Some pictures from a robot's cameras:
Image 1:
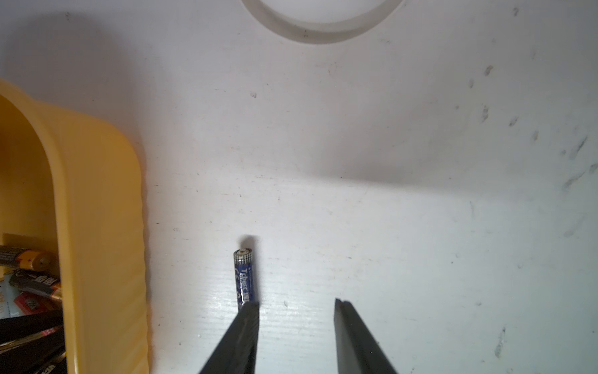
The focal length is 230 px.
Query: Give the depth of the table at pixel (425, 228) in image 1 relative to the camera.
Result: 6.1 in from the camera.
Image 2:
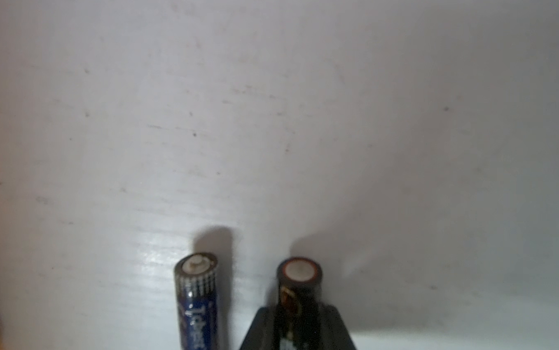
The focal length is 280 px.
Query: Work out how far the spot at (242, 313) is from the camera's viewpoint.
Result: The camera is 3.9 in from the spot at (242, 313).
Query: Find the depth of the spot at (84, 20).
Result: 2.9 in from the camera.
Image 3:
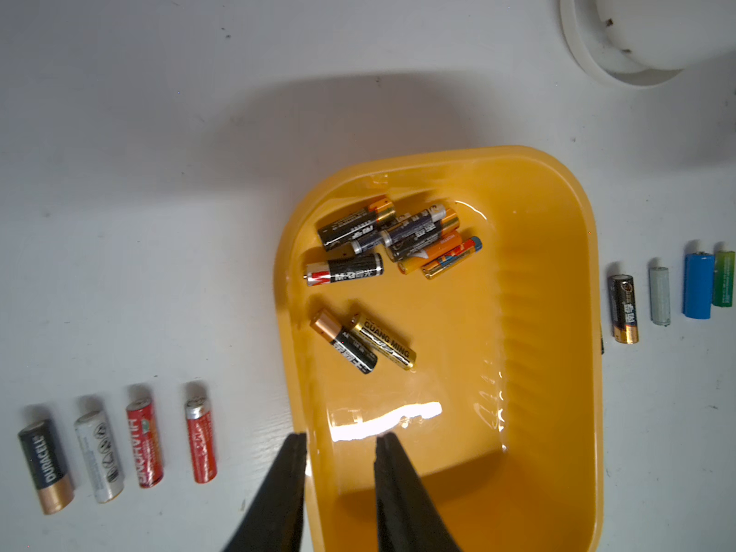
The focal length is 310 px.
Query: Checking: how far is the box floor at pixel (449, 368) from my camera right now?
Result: The box floor at pixel (449, 368) sits about 9.0 in away.
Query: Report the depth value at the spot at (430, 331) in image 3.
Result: 8.7 in, roughly.
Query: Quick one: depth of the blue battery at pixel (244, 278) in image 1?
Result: Roughly 6.1 in.
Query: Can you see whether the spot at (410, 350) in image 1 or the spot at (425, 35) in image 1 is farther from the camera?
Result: the spot at (410, 350) in image 1
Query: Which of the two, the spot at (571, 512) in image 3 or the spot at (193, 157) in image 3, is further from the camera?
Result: The spot at (571, 512) in image 3 is farther.
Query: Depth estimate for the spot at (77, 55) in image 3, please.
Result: 6.1 in or so.
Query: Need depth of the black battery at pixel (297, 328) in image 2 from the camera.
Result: The depth is 3.2 in.
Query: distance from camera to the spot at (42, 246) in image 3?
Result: Roughly 6.3 in from the viewpoint.
